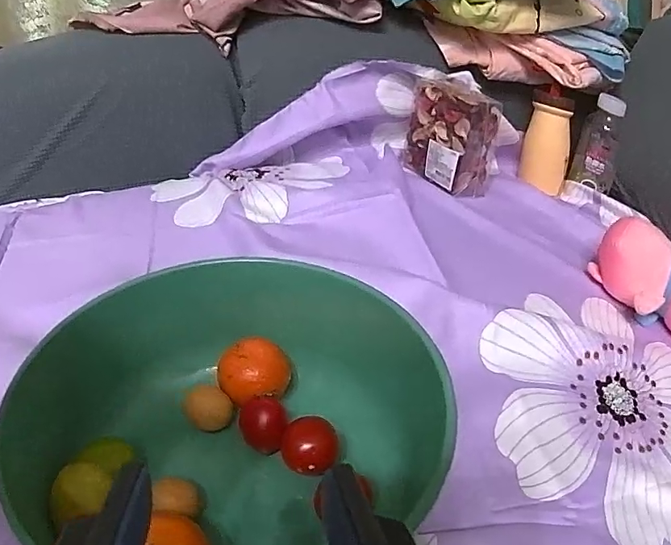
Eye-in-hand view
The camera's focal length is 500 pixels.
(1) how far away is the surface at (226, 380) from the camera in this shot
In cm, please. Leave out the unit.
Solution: 27.2
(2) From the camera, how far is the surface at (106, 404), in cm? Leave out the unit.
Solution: 25.2
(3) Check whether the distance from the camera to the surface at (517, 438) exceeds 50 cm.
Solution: no
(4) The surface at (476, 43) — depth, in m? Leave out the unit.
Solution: 0.612
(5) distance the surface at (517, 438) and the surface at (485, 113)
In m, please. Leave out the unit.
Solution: 0.371
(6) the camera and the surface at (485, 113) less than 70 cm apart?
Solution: yes
